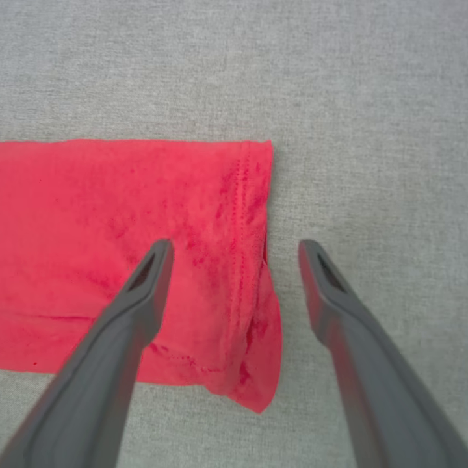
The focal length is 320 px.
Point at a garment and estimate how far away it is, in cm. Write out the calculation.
Location: (6, 229)
Opposite edges: (42, 372), (53, 143)
Apparent size = sqrt((53 - 42)^2 + (372 - 143)^2) = 229 px
Actual size: about 12.5 cm
Distance = focal length * actual size / apparent size = 320 * 12.5 / 229 = 17.5 cm
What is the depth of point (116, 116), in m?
0.192
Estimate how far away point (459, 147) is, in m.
0.172
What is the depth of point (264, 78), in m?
0.188
